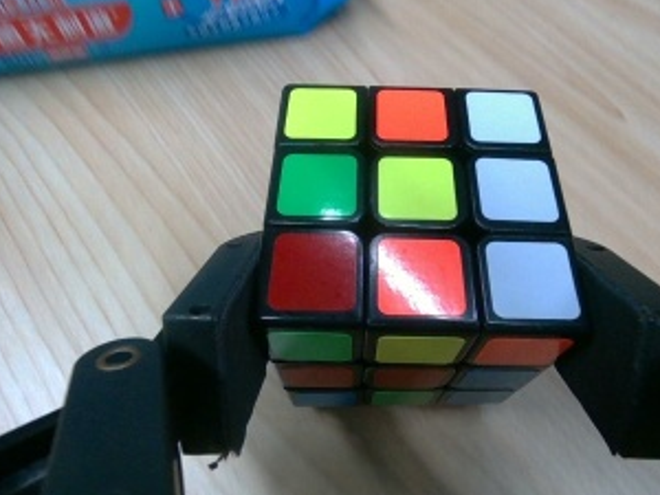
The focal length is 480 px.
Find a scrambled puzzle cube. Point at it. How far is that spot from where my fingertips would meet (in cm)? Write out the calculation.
Where the fingertips would meet: at (398, 274), depth ≈ 11.2 cm
Scrambled puzzle cube: at (421, 247), depth ≈ 7.2 cm
Ahead = object depth − fingertip depth = 7.2 − 11.2 = -4.0 cm
Right of the fingertips ≈ 0.0 cm
Down from the fingertips ≈ -0.6 cm
Distance = √(ahead² + right² + down²) = √((-4.0)² + 0.0² + (-0.6)²) = 4.0 cm
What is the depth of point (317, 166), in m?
0.078
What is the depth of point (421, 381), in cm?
9.2
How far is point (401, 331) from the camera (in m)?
0.067
